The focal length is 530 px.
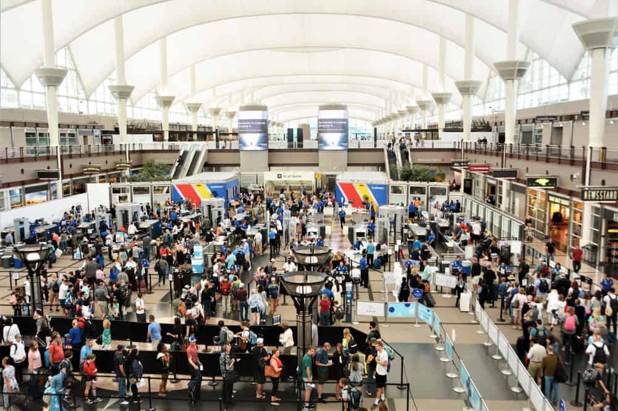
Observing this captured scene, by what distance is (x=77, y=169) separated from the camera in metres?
34.3

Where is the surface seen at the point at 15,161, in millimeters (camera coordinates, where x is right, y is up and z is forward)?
(-15220, 2289, 27578)

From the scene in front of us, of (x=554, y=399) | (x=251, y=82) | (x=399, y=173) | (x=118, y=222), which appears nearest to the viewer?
(x=554, y=399)

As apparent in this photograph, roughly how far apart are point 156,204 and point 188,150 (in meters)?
12.8

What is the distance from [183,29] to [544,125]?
30020 millimetres

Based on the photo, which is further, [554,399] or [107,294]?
[107,294]

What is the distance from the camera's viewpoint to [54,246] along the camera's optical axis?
859 inches

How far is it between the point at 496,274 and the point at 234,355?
11.1 meters

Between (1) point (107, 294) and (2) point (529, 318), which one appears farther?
(1) point (107, 294)

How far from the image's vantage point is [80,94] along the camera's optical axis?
53.7 m

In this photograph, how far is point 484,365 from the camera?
1120 cm

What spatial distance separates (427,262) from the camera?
1844 centimetres

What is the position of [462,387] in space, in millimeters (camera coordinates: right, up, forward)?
(2855, -3395, 9898)

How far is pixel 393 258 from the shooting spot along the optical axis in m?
22.2

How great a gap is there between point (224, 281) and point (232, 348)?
4.29m

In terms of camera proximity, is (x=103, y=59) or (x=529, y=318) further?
(x=103, y=59)

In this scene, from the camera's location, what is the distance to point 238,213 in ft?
94.3

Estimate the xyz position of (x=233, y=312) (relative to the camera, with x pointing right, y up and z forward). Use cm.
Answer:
(-212, -302, 1501)

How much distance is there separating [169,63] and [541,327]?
5246cm

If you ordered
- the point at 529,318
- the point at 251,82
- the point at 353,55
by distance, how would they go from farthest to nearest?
the point at 251,82 → the point at 353,55 → the point at 529,318

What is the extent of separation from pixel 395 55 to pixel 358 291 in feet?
163

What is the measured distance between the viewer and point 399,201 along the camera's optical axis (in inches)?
1234

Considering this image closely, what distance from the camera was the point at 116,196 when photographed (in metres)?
30.8
